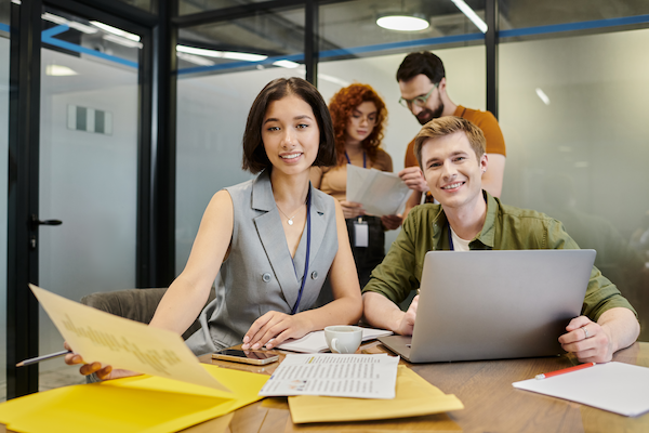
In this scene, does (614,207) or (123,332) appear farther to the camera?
(614,207)

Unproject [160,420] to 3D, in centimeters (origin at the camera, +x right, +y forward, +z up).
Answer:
(-25, 79, -31)

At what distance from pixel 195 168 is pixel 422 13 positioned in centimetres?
205

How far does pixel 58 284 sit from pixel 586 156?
3.41m

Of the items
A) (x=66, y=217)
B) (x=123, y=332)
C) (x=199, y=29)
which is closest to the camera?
(x=123, y=332)

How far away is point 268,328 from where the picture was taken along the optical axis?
1282 mm

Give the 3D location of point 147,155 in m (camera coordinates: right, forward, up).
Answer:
(-1.39, 4.12, 0.48)

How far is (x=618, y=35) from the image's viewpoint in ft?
9.68

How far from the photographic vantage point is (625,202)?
9.57 ft

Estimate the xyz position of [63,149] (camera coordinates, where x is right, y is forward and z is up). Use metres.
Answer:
(-1.72, 3.46, 0.44)

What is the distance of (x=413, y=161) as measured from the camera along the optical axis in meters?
3.22

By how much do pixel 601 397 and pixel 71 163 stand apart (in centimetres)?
347

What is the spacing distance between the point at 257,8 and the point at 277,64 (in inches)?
18.8

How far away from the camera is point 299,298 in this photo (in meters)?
1.63

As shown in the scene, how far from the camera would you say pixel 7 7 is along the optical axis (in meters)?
3.10

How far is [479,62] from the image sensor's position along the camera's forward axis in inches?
128

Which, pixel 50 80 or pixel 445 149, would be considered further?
pixel 50 80

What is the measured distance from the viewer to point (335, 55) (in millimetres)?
3674

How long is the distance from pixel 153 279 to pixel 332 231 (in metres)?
2.78

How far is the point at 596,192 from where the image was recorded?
9.79ft

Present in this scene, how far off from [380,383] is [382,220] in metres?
2.40

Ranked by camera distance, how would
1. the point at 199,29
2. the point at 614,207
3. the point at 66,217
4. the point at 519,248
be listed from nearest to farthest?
the point at 519,248
the point at 614,207
the point at 66,217
the point at 199,29

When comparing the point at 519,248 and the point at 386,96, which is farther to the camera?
the point at 386,96
